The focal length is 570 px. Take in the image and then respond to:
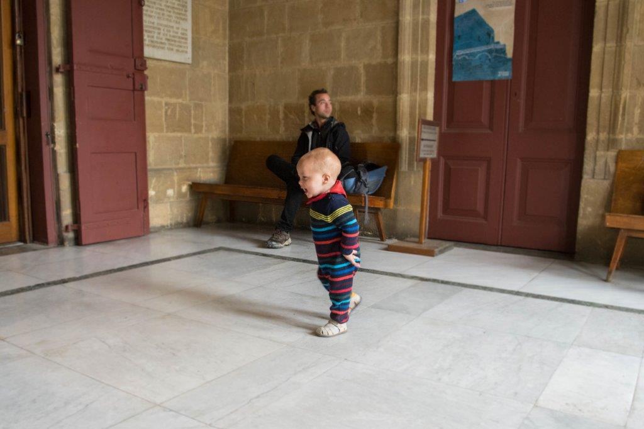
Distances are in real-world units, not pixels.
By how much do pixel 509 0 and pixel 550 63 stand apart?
0.60 meters

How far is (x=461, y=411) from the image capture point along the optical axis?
6.11 feet

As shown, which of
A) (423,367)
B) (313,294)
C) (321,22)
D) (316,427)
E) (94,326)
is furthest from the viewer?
(321,22)

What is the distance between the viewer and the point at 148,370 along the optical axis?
7.14 feet

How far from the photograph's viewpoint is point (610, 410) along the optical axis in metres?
1.89

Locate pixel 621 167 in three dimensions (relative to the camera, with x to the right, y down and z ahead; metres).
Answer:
(2.11, -0.33, 4.01)

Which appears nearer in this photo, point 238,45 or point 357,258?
point 357,258

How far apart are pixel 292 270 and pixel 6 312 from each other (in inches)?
66.6

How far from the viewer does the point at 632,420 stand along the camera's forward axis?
5.97 feet

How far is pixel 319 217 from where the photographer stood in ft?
8.29

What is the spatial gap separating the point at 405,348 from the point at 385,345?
9 centimetres

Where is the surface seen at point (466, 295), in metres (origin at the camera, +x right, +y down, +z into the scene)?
(0.83, 0.47, 3.29)

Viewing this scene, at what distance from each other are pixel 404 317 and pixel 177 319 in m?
1.12

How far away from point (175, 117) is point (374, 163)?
6.57ft

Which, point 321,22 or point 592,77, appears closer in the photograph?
point 592,77

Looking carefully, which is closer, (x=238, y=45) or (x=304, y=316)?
(x=304, y=316)

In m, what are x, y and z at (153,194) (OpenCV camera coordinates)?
(-1.57, -0.19, 5.32)

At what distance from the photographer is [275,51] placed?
18.7ft

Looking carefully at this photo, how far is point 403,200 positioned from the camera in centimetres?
498

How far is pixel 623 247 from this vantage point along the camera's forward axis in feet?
12.6

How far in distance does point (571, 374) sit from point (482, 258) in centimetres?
218

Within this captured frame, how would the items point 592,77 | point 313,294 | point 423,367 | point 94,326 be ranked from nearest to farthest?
1. point 423,367
2. point 94,326
3. point 313,294
4. point 592,77

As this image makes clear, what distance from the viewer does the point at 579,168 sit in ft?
14.2
